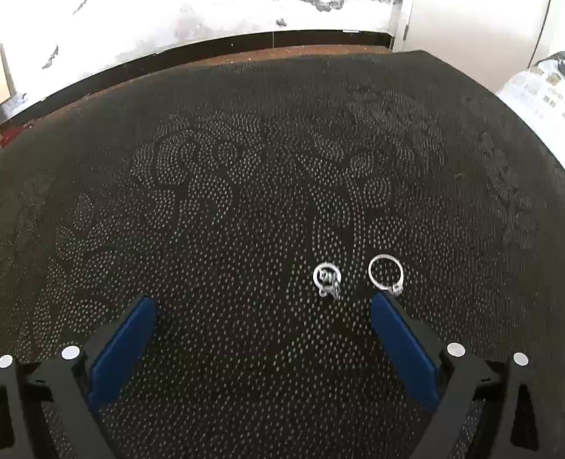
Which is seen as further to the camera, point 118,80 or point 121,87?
point 118,80

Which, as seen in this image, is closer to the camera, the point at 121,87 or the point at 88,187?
the point at 88,187

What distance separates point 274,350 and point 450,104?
28.3 centimetres

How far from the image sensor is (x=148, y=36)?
92.8 cm

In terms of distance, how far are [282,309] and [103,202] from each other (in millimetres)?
124

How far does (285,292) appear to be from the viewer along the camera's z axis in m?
0.118

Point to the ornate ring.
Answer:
(328, 279)

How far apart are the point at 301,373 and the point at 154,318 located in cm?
6.8

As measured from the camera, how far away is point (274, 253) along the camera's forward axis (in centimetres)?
12.8

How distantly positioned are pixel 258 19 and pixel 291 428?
1.520m

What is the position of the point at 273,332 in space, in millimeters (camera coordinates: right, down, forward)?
(-3, 44, 109)

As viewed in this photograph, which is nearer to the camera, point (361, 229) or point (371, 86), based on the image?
point (361, 229)

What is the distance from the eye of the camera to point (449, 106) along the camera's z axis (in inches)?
8.64

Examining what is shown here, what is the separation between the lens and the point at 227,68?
0.228 meters

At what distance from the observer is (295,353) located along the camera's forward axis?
10.5 centimetres

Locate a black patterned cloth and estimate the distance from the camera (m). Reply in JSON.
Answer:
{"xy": [241, 207], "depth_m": 0.141}

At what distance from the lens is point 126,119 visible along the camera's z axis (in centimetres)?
18.2

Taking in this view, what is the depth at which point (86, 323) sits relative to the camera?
101 mm

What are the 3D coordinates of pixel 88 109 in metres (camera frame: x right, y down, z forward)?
(-0.189, -0.118, 0.194)

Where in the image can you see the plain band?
(386, 273)
